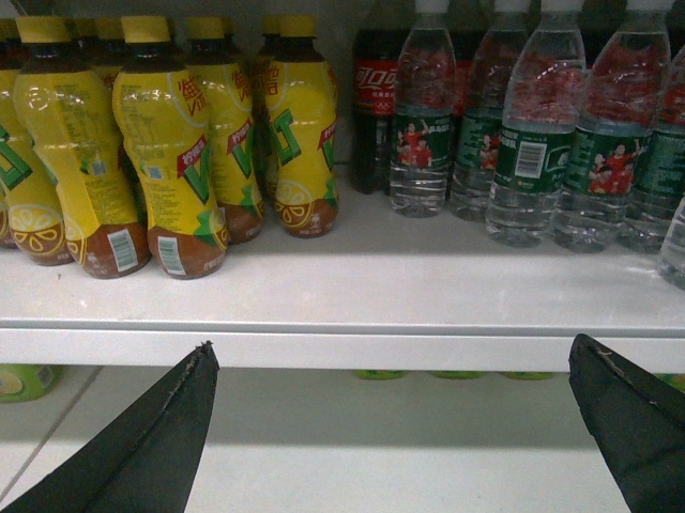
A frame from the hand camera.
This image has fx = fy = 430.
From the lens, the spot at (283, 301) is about 363 millimeters away.
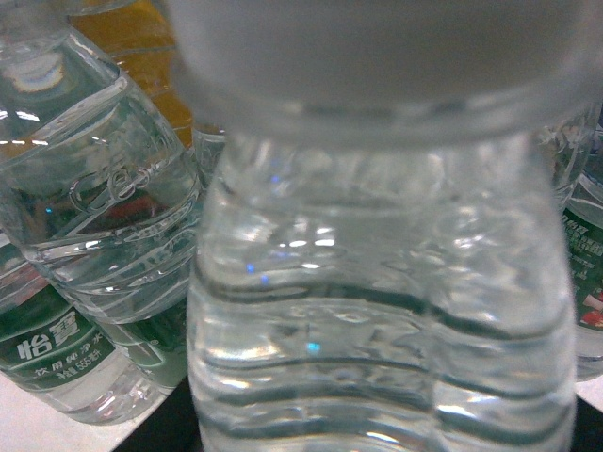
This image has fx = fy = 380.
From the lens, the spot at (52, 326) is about 155 millimeters away.
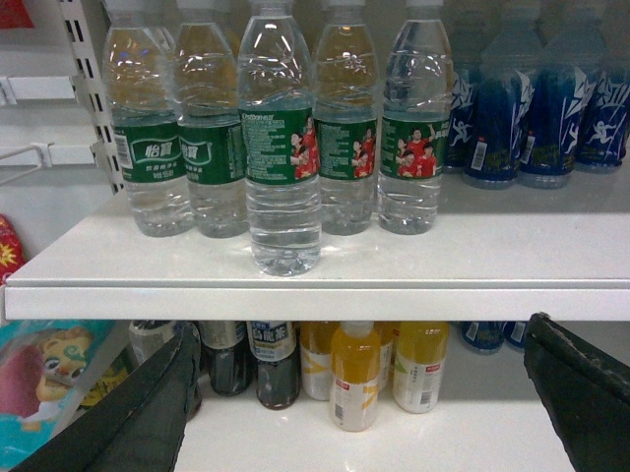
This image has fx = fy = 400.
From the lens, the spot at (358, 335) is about 472 millimeters away.
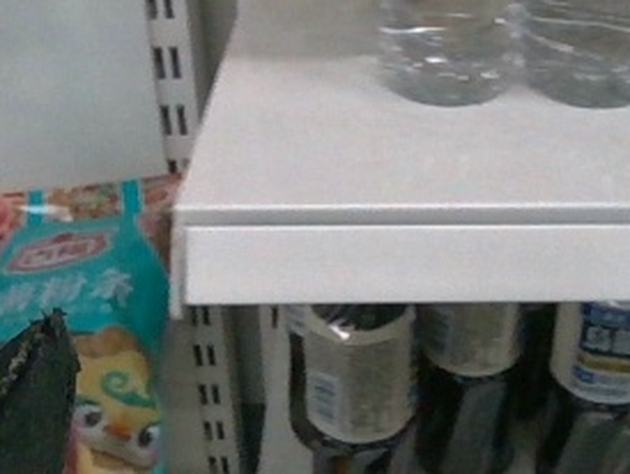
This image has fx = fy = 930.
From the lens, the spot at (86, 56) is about 688 millimeters away.
